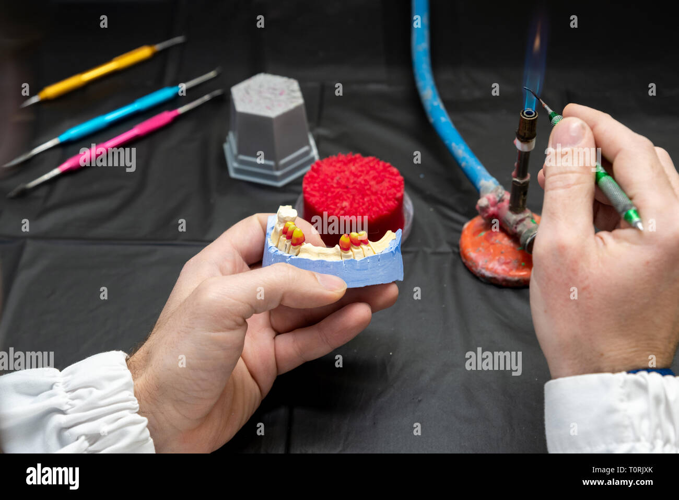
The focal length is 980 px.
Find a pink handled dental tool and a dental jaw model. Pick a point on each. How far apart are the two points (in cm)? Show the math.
Pink handled dental tool: at (113, 142), depth ~ 69.0 cm
Dental jaw model: at (334, 258), depth ~ 53.8 cm
Gap in the image plane ~ 17.7 cm
Depth gap = 69.0 - 53.8 = 15.2 cm
Straight-line distance = sqrt(gap in the image plane**2 + depth gap**2) = sqrt(17.7**2 + 15.2**2) = 23.3 cm
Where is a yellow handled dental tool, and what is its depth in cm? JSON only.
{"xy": [101, 71], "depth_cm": 75.1}
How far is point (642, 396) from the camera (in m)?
0.457
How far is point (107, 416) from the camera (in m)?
0.481
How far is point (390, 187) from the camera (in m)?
0.606
